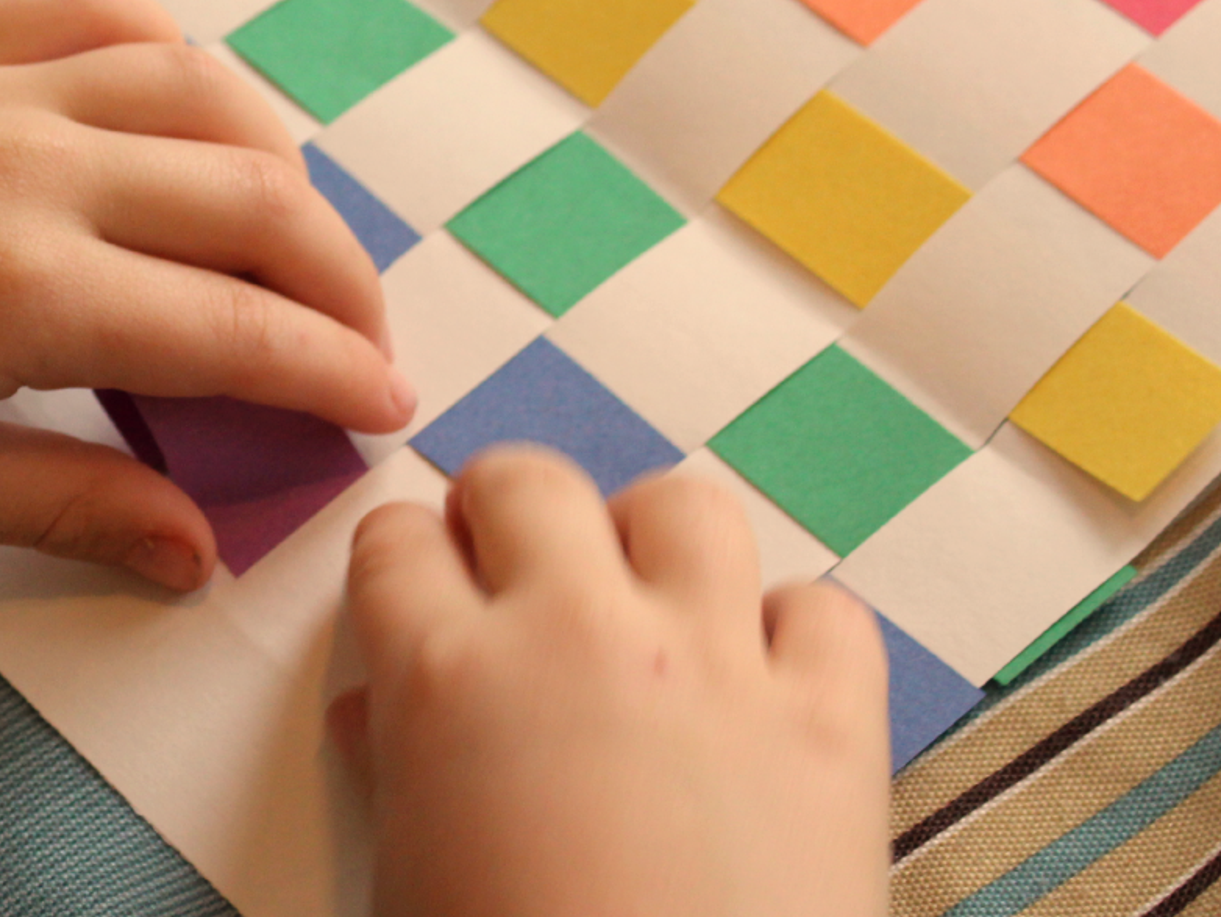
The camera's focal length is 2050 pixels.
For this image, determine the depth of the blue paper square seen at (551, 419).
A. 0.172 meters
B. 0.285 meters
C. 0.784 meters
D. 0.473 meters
B. 0.285 meters

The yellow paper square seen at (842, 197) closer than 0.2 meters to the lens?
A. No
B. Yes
A. No

